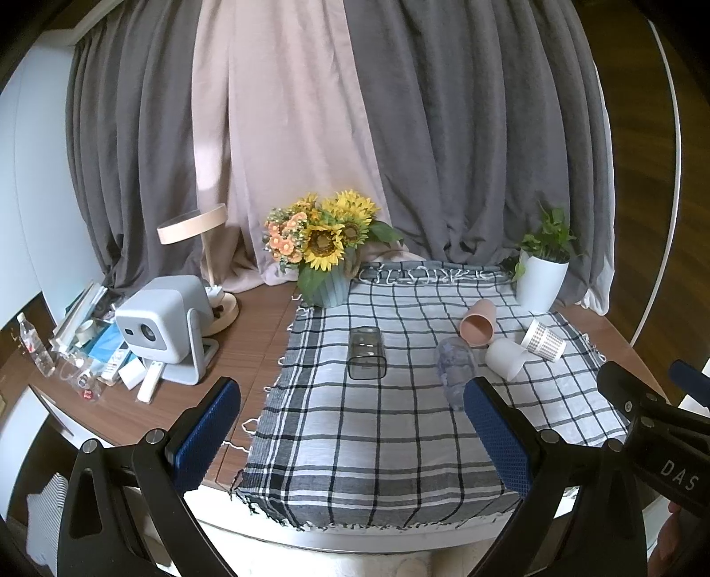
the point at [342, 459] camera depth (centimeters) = 34.0
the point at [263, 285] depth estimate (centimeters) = 82.0
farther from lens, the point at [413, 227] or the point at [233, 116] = point at [413, 227]
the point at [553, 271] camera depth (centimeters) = 52.1
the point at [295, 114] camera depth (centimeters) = 54.8
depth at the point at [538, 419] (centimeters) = 34.8
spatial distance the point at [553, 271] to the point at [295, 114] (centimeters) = 73.2
